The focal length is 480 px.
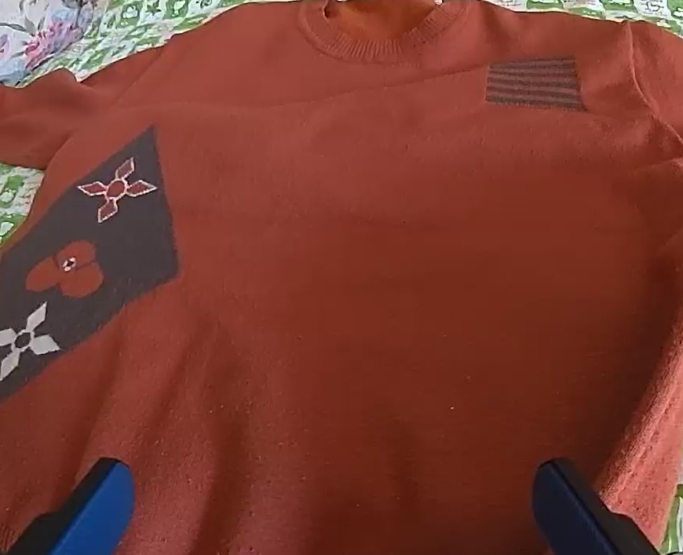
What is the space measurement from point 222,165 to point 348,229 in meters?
0.11

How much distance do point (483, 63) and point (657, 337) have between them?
0.904 feet

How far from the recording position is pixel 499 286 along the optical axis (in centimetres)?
21.7

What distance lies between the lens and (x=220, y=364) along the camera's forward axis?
0.21 m

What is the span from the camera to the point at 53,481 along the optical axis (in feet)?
0.59

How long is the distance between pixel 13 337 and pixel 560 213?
1.072ft

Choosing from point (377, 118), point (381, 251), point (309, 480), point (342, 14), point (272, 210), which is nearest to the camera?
point (309, 480)

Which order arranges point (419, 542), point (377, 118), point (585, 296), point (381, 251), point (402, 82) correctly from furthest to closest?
point (402, 82) → point (377, 118) → point (381, 251) → point (585, 296) → point (419, 542)

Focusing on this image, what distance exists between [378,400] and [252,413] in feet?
0.17

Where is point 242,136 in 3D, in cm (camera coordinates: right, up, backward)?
(-6.7, 9.7, -31.6)

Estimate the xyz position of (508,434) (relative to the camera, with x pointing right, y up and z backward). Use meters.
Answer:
(0.064, -0.059, -0.170)

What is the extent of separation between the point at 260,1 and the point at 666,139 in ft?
1.52

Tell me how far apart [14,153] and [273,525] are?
1.556 ft

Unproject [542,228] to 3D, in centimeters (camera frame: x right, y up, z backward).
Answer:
(10.4, 2.7, -23.6)

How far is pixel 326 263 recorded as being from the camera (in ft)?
0.80

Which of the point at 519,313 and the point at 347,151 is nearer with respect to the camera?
the point at 519,313

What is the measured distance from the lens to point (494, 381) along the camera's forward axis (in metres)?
0.19

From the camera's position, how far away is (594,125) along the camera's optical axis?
282mm

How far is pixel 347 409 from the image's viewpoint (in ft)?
0.62

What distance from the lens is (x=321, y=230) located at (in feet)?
0.85

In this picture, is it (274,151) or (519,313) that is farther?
(274,151)

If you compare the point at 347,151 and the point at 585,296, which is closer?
the point at 585,296

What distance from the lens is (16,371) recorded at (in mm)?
228
